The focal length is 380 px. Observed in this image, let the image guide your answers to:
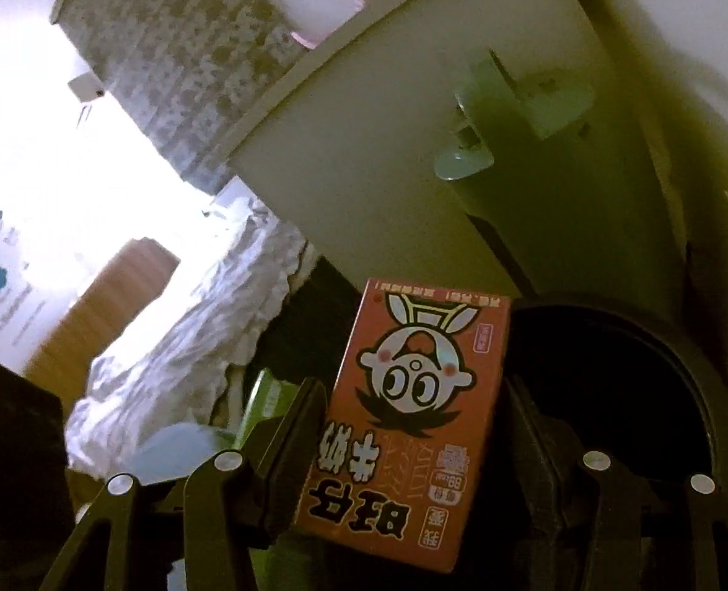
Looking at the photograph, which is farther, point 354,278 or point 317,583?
point 354,278

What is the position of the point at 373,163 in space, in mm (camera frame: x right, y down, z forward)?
(11, -188, 528)

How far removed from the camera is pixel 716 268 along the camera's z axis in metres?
0.307

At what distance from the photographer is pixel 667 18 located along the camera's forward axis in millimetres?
168

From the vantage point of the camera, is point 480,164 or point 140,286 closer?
point 480,164

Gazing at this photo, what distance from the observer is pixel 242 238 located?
170.6 cm

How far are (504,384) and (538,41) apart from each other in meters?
0.432

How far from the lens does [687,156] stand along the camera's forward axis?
285 mm

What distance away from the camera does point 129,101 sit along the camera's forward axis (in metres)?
1.877

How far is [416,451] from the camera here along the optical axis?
0.099 meters

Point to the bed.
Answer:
(188, 340)

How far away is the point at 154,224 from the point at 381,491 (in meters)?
3.079

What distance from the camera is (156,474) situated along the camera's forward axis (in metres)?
0.365

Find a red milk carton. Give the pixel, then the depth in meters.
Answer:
(417,421), 0.103 meters

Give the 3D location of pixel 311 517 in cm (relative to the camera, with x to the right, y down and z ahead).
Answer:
(-1.7, 6.5, 10.0)

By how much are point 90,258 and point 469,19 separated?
303.2 cm

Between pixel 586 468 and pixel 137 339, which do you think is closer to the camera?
pixel 586 468

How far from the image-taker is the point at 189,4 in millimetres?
1389

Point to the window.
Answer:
(33,130)

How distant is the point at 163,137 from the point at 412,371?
8.217 feet
